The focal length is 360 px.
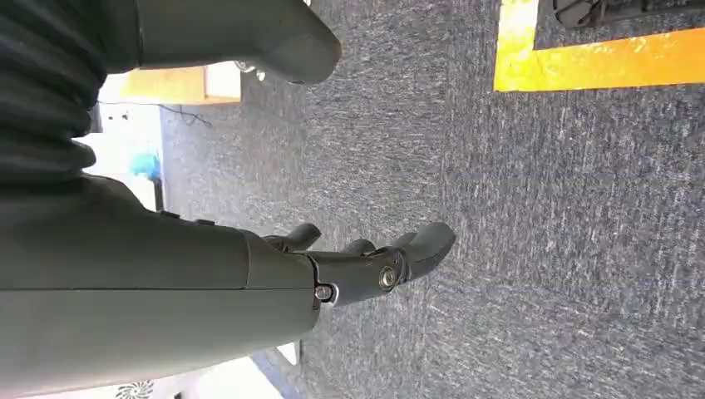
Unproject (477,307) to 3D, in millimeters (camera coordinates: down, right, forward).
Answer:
(199, 236, 681)

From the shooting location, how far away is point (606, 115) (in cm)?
48.3

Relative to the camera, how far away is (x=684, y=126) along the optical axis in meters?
0.425

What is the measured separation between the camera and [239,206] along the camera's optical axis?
1.591m

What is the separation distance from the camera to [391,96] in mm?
792

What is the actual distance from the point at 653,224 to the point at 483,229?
24.7cm

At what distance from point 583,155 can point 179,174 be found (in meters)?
2.403

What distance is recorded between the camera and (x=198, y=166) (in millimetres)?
2021

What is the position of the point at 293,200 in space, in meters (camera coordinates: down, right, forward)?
(-0.005, -0.200, 1.203)

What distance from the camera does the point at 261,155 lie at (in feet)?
4.436

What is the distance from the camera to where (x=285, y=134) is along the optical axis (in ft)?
3.892

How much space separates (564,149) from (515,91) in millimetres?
121

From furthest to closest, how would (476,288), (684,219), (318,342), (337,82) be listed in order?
(318,342), (337,82), (476,288), (684,219)

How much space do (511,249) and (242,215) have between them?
122.7cm

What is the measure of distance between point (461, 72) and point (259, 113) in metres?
0.863

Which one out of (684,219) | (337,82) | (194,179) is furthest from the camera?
(194,179)

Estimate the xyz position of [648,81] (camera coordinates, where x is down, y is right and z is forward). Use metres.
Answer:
(-0.152, 0.370, 0.445)

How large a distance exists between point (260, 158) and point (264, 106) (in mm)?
194

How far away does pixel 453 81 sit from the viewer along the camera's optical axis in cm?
66.2

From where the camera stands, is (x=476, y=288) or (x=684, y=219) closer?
(x=684, y=219)

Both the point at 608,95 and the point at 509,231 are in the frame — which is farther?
the point at 509,231

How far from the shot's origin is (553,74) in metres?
0.529

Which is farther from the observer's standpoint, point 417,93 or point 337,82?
point 337,82
